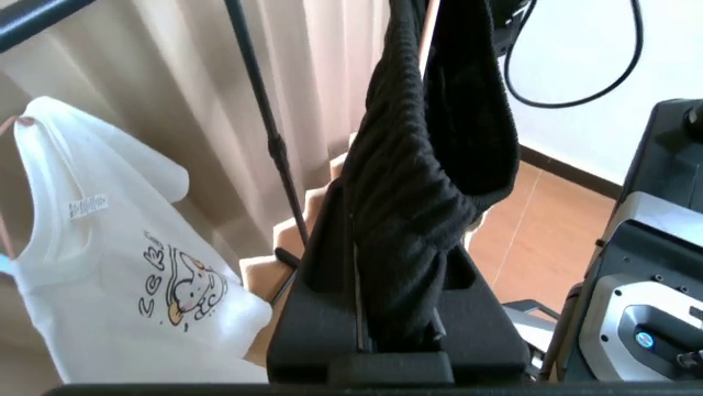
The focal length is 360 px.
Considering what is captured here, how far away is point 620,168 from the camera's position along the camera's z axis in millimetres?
1391

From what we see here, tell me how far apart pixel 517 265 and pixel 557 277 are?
142mm

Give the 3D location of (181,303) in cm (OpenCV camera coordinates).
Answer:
(-27.8, 17.6, 58.7)

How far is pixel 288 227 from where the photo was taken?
1.48 meters

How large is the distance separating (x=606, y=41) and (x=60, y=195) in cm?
141.2

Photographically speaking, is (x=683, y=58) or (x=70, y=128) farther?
(x=683, y=58)

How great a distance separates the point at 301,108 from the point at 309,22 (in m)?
0.26

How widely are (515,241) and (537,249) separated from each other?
84mm

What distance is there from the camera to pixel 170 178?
0.71 metres

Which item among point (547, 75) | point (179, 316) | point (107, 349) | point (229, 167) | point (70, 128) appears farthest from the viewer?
point (547, 75)

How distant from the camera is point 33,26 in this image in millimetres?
326

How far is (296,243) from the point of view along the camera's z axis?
1432 millimetres

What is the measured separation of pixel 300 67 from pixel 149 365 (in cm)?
83.4

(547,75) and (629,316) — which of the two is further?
(547,75)

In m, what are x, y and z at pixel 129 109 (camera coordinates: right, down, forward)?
(-0.423, -0.166, 0.678)

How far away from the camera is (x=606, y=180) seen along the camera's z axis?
4.733 ft

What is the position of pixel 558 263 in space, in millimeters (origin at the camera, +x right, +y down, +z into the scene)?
(791, 254, 1356)

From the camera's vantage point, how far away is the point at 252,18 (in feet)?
2.50

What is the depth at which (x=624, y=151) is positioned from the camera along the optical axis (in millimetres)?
1331

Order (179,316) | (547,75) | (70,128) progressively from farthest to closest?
(547,75) > (179,316) > (70,128)

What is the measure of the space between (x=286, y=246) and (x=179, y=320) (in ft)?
2.77

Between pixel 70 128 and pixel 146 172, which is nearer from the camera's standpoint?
pixel 70 128

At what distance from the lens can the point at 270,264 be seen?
1.38 meters
